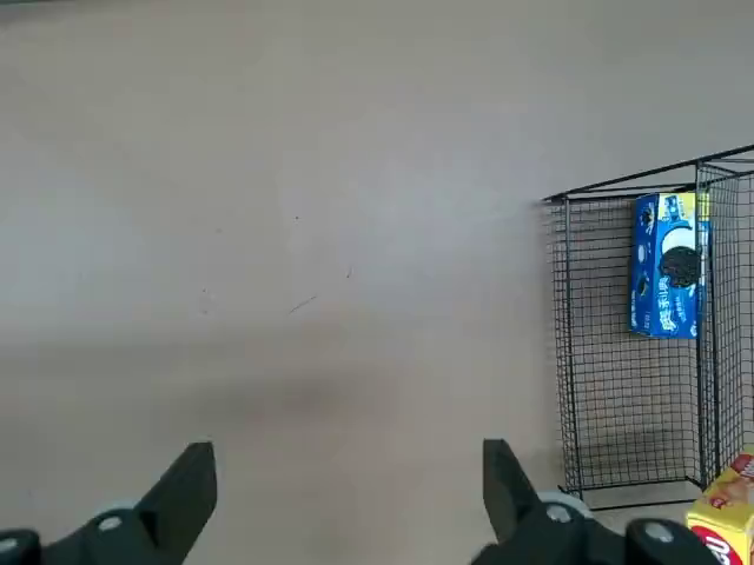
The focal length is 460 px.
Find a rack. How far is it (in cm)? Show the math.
Location: (569, 341)
Opposite edges: (648, 171), (667, 483)
Size in the image = √((667 − 648)² + (483 − 171)²) = 313 px
Actual size ≈ 42.2 cm
Depth = focal length × actual size ÷ size in the image = 460 × 42.2 ÷ 313 = 62.0 cm
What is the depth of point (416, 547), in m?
0.623
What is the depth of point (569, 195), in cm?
60.2
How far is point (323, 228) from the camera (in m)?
0.600
